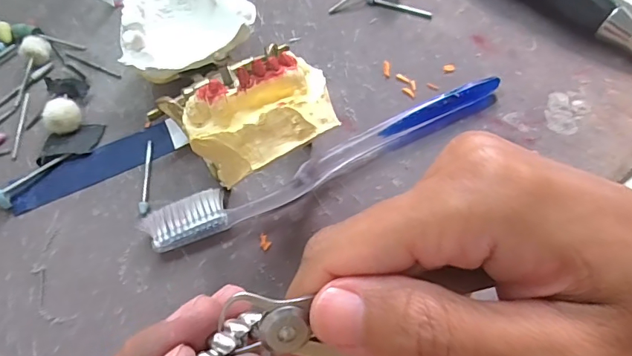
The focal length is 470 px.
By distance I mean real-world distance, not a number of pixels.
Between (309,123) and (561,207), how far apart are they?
87mm

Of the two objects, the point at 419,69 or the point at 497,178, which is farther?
the point at 419,69

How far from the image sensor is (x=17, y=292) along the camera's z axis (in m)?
0.214

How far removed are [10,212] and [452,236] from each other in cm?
22.2

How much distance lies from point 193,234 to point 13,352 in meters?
0.089

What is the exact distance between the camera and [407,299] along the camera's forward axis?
111mm

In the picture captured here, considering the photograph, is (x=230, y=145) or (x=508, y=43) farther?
(x=508, y=43)

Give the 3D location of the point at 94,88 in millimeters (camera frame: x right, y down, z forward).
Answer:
(-128, -52, 270)

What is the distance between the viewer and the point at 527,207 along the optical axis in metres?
0.105

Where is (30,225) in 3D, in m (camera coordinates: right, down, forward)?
(-0.140, 0.023, 0.231)

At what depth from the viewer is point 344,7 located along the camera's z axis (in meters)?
0.291

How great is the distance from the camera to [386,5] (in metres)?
0.289

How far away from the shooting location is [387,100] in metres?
0.255

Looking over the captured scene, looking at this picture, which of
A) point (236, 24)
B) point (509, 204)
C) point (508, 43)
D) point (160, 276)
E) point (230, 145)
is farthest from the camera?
point (508, 43)

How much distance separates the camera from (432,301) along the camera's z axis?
0.358ft

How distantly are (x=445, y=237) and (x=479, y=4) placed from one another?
0.223m

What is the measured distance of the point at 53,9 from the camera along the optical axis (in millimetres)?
307

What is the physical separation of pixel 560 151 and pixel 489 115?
0.125 feet

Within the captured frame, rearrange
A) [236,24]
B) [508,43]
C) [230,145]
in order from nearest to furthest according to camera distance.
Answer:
1. [230,145]
2. [236,24]
3. [508,43]

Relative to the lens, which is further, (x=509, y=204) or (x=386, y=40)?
(x=386, y=40)

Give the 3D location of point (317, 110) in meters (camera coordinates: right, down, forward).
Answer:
(0.000, -0.025, 0.172)

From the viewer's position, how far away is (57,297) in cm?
21.2

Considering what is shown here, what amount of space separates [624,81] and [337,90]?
0.154m
